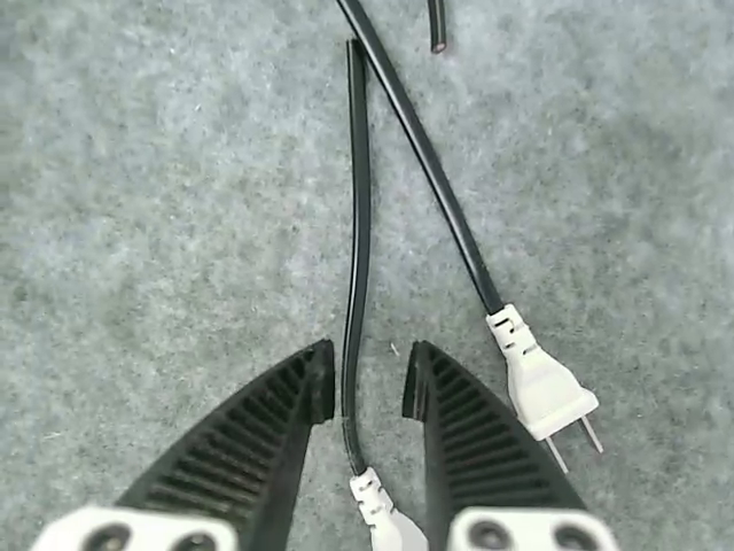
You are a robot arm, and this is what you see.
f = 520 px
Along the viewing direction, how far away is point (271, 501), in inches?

Around 3.3 in.

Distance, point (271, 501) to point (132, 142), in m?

About 0.112 m apart.

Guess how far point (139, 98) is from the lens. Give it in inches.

Approximately 5.9 in.

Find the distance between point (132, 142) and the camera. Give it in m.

It's 0.151 m away.

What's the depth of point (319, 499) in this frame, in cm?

Maybe 16.2 cm.

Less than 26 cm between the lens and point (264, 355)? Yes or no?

Yes

